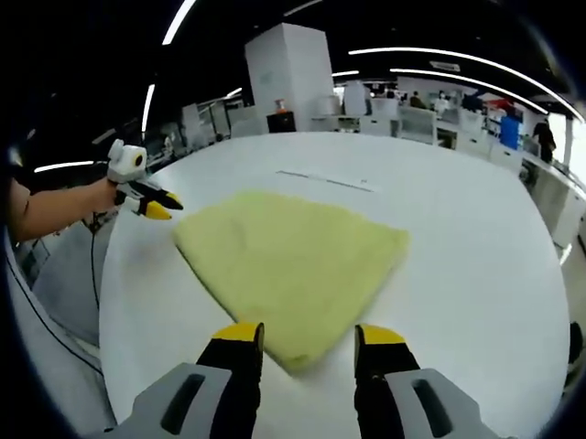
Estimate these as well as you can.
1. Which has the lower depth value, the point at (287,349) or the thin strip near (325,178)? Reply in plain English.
Comparing the point at (287,349) with the thin strip near (325,178), the nearer to the camera is the point at (287,349).
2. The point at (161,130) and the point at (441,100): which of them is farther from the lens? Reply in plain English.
Between the point at (441,100) and the point at (161,130), the one that lies farther from the camera is the point at (161,130).
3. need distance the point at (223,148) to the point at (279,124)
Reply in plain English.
The 3D distance between the point at (223,148) and the point at (279,124) comes to 160.3 cm.
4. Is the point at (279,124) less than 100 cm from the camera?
No.
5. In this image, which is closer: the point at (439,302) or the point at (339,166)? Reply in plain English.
Looking at the point at (439,302) and the point at (339,166), the camera sits closer to the point at (439,302).
